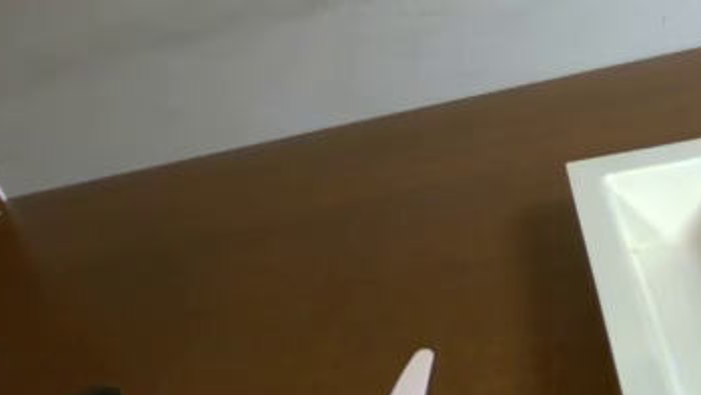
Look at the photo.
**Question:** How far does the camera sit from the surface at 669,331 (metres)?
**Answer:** 0.299 m

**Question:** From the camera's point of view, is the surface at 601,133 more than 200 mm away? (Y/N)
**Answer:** Y

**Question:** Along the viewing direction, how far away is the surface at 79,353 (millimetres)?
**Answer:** 449 mm

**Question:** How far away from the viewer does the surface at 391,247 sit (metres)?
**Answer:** 0.435 m

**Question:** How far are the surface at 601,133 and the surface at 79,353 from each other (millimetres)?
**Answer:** 393 mm

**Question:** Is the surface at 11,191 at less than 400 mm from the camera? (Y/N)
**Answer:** N

